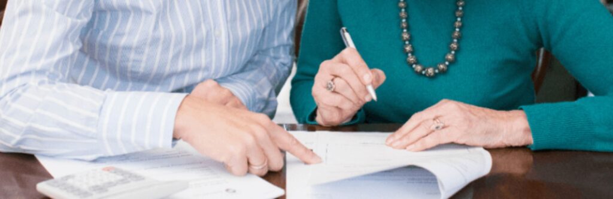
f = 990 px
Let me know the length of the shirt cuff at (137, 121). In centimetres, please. 12 centimeters
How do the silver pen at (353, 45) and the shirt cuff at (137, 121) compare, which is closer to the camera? the shirt cuff
